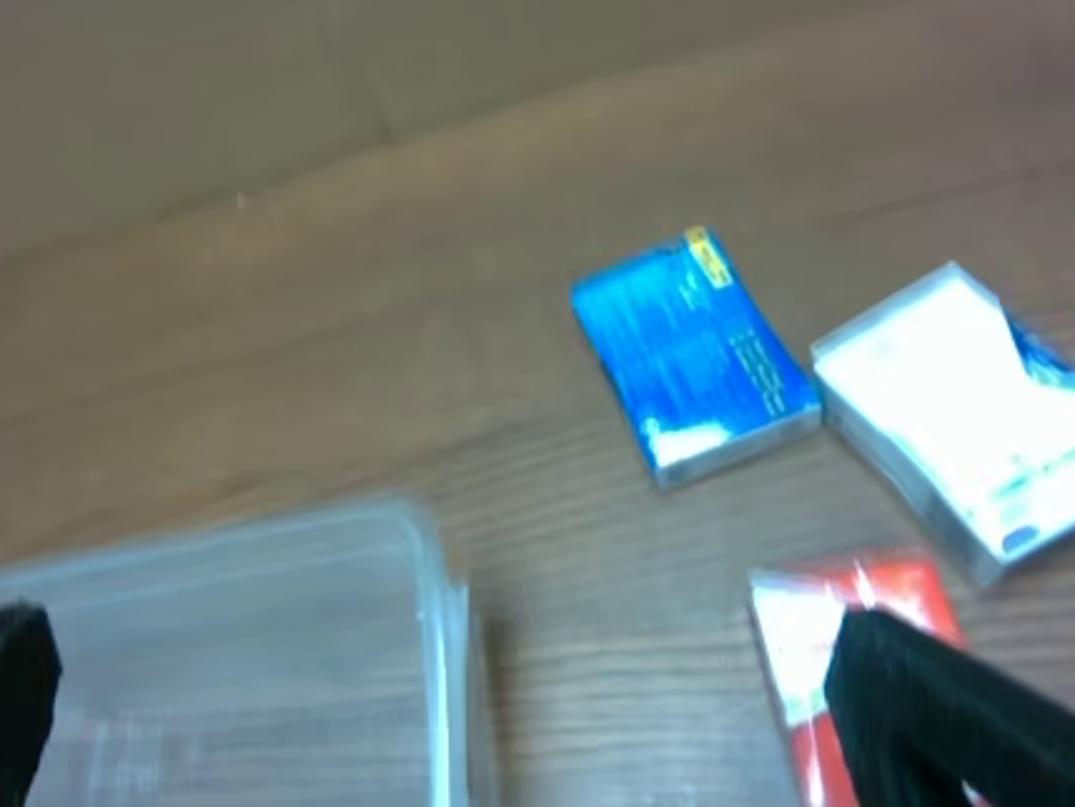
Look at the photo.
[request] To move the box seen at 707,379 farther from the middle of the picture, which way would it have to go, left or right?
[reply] right
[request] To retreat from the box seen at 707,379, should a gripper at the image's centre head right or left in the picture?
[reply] left
